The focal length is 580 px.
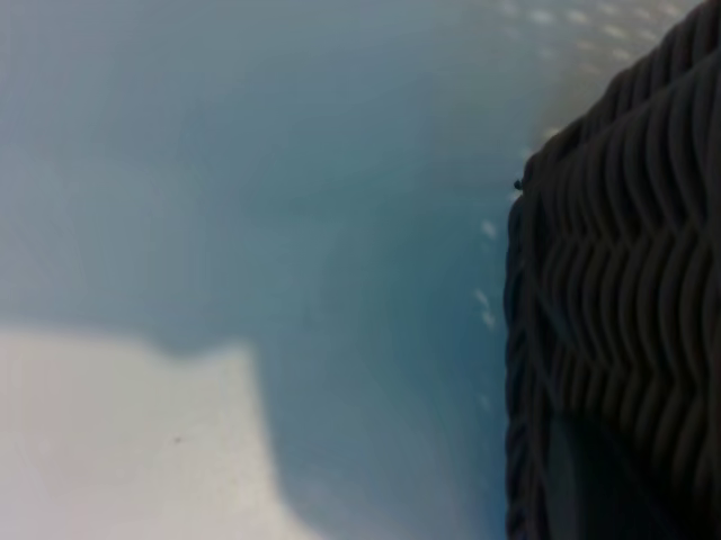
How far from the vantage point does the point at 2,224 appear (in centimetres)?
12.3

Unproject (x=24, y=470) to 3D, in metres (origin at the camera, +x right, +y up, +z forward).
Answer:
(-0.077, -0.048, 0.131)

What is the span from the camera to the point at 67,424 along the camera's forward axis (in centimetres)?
13.3

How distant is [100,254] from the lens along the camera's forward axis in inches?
5.12

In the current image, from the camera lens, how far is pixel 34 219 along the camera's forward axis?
124mm

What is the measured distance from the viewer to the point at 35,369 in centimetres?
12.8

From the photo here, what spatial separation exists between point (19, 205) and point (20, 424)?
4.8 cm

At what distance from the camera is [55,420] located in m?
0.132

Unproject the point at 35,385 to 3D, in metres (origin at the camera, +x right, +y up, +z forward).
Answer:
(-0.073, -0.029, 0.128)

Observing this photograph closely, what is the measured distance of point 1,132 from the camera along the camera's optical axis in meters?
0.121

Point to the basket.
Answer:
(630, 294)

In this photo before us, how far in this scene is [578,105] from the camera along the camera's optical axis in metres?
0.168
